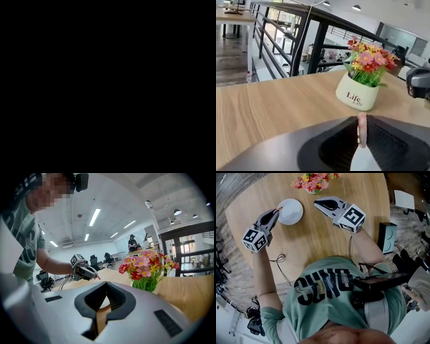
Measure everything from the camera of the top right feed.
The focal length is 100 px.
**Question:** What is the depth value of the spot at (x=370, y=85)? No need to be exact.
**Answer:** That's 26 cm.

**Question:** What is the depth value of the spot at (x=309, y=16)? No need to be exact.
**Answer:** That's 57 cm.

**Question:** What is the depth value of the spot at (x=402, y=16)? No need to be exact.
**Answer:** That's 405 cm.

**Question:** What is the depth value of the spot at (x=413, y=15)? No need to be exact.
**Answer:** That's 349 cm.

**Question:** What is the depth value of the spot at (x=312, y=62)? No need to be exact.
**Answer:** That's 83 cm.

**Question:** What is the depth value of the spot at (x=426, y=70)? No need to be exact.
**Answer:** That's 18 cm.

